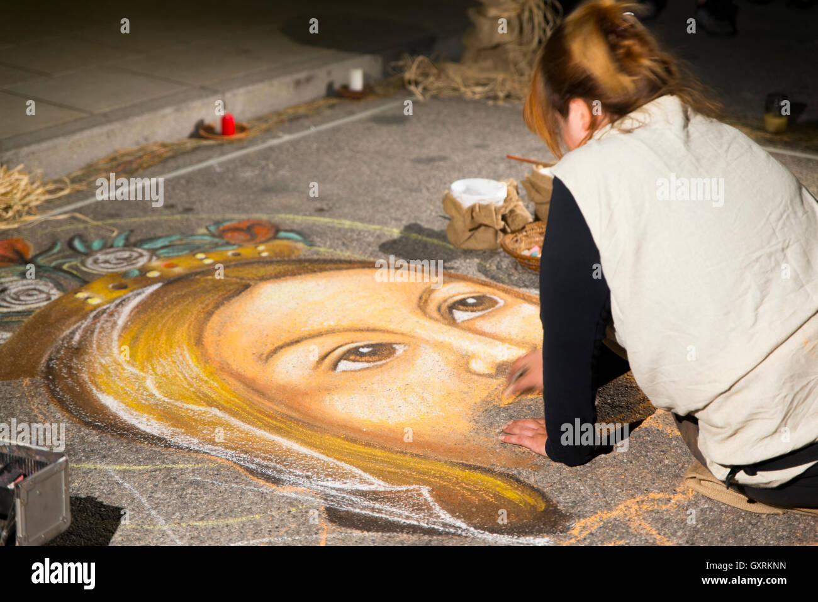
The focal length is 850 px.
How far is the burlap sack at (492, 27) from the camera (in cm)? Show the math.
Opposite edges: (468, 31), (518, 31)
Actual span ≈ 34.3 cm
Apparent span = 518 − 468 = 50 px
Distance = focal length × actual span ÷ apparent span = 850 × 34.3 ÷ 50 = 583.1 cm
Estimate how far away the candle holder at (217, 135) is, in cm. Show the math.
Opposite edges: (197, 133), (249, 131)
Actual span ≈ 29.4 cm
Apparent span = √((249 − 197)² + (133 − 131)²) = 52 px
Distance = focal length × actual span ÷ apparent span = 850 × 29.4 ÷ 52 = 480.6 cm
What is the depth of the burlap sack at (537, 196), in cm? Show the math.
Opposite edges: (545, 166), (537, 219)
Actual span ≈ 22.8 cm
Apparent span = √((545 − 537)² + (219 − 166)²) = 54 px
Distance = focal length × actual span ÷ apparent span = 850 × 22.8 ÷ 54 = 358.9 cm
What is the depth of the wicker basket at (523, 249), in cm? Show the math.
Opposite edges: (537, 221), (537, 271)
Actual span ≈ 20.2 cm
Apparent span = 271 − 221 = 50 px
Distance = focal length × actual span ÷ apparent span = 850 × 20.2 ÷ 50 = 343.4 cm
